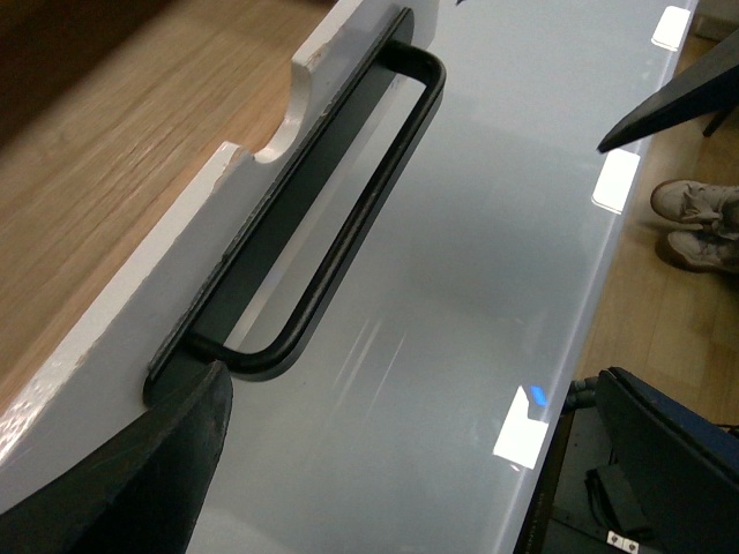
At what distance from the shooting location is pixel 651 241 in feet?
4.382

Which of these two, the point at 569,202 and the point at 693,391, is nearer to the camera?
the point at 569,202

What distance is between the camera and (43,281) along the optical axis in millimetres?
207

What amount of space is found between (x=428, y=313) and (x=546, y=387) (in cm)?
9.1

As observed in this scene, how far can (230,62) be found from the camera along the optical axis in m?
0.263

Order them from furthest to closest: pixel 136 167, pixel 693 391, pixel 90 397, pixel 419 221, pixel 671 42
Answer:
pixel 693 391, pixel 671 42, pixel 419 221, pixel 136 167, pixel 90 397

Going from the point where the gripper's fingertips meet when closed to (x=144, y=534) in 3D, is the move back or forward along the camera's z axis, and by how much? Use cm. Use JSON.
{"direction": "back", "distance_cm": 3.1}

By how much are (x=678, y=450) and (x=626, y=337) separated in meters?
1.291

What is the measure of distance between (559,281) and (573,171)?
0.108 meters

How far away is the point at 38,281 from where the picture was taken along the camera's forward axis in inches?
8.15

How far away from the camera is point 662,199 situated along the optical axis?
1263 millimetres

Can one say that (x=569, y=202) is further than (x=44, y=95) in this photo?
Yes

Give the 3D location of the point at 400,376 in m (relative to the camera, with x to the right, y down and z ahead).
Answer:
(0.021, 0.062, 0.308)

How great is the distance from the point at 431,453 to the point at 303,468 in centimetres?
7.9

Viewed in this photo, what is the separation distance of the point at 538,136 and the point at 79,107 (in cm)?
34.5

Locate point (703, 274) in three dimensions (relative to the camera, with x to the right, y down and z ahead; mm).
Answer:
(938, -26, 1279)

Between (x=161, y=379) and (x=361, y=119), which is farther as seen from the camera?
(x=361, y=119)

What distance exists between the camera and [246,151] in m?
0.139

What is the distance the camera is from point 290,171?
0.162 m

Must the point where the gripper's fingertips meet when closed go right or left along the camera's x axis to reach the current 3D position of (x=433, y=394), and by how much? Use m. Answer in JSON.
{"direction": "right", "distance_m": 0.033}

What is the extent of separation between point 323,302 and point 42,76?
23.7cm

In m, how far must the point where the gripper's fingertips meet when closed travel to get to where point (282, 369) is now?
0.058

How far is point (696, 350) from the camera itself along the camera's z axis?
1180 mm

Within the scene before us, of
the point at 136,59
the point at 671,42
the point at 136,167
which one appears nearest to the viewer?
the point at 136,167

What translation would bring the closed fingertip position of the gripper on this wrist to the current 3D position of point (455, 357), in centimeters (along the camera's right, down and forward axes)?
(5.0, 2.9, 21.0)

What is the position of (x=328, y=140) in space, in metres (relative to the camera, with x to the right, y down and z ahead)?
(-0.016, -0.055, 0.177)

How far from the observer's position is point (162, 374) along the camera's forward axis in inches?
5.38
